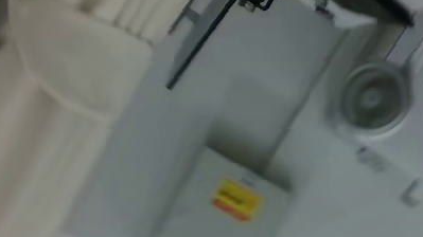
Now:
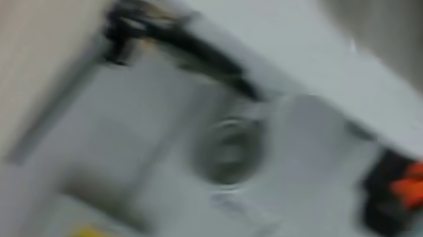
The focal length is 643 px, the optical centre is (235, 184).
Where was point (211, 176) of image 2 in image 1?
[357, 122]
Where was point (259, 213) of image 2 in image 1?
[404, 169]
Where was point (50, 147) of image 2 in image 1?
[195, 105]
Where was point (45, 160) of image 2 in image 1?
[190, 117]
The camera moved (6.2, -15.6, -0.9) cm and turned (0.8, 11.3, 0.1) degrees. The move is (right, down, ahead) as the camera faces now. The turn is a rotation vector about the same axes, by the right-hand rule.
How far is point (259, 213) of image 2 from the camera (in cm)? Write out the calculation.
Match in image 1: (404, 169)
Lens distortion: small
Without the rotation = (404, 169) rotated by (-0.8, -11.3, -0.1) degrees = (273, 178)
Parallax in y = 178 - 213 = -35 px
Pixels from centre = 178 - 184 = -6 px
Depth = (focal length * move down - pixels from centre * move ahead) / parallax = (643 * (-15.6) - (-6) * (-0.9)) / (-35) = (-10030.8 - 5.4) / (-35) = -10036.2 / (-35) = 286.7 cm
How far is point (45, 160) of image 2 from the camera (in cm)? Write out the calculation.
Match in image 1: (190, 117)
Lens distortion: small
Without the rotation = (190, 117) rotated by (-0.8, -11.3, -0.1) degrees = (59, 124)
Parallax in y = 124 - 160 = -36 px
Pixels from centre = 124 - 184 = -60 px
Depth = (focal length * move down - pixels from centre * move ahead) / parallax = (643 * (-15.6) - (-60) * (-0.9)) / (-36) = (-10030.8 - 54) / (-36) = -10084.8 / (-36) = 280.1 cm
